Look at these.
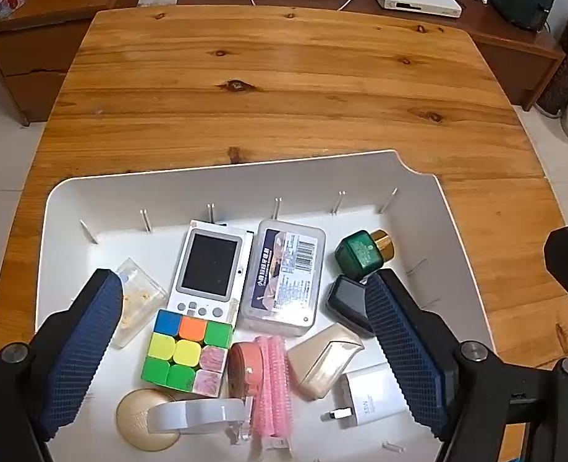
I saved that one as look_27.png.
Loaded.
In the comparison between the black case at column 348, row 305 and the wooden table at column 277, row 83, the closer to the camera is the black case.
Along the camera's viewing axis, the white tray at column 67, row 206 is 0.26 meters out.
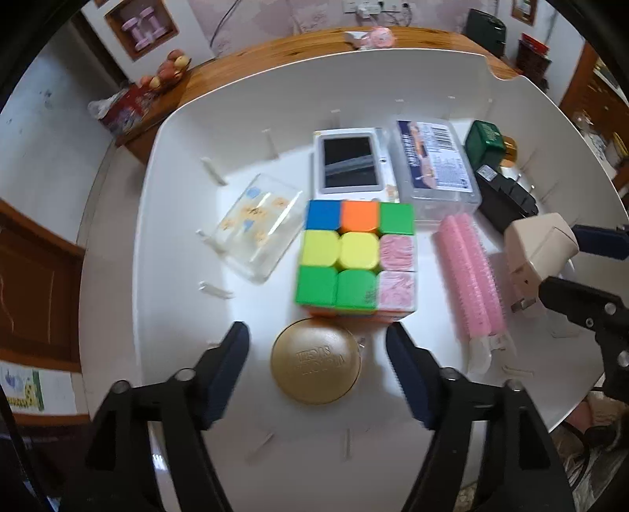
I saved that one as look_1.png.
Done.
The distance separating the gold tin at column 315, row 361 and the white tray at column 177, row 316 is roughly 0.08 meters.
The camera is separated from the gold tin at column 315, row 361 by 0.13 meters.
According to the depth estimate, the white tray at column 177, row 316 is 0.11 meters from the camera.
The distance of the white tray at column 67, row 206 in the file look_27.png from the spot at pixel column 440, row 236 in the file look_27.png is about 0.30 meters.
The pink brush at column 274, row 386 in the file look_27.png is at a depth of 0.27 meters.
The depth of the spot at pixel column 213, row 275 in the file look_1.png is 0.16 meters.
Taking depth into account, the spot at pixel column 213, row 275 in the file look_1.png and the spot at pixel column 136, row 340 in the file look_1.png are 0.09 meters apart.
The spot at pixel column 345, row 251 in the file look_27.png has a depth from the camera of 0.32 meters.
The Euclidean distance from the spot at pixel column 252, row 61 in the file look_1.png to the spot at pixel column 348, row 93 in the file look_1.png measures 0.30 meters.
